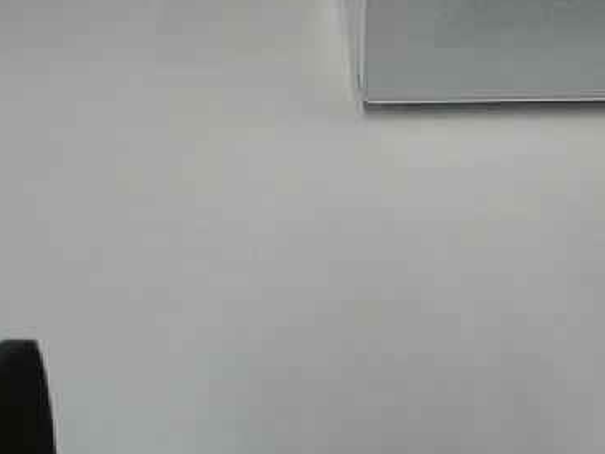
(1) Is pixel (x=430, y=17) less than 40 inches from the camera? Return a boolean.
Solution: True
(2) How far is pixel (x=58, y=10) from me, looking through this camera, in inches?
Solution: Roughly 23.7 inches
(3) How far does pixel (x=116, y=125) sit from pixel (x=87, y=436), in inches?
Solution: Roughly 8.2 inches
